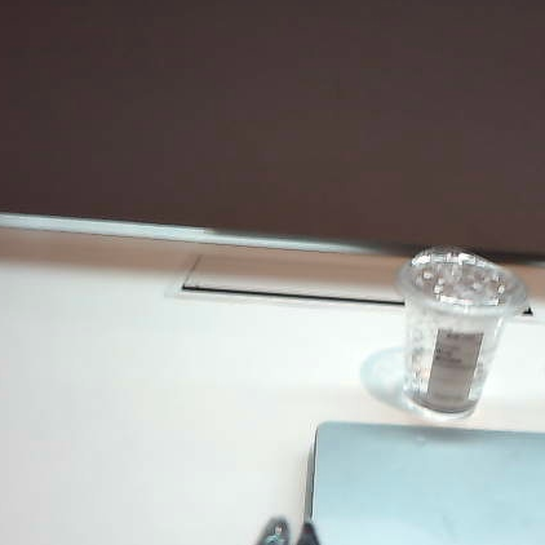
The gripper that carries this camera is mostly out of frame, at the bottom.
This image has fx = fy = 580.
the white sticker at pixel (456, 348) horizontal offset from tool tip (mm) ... right by 81
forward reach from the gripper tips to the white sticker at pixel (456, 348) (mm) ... 283
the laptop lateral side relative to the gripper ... right
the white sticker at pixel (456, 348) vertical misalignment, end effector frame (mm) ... down by 145
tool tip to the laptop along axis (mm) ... 173
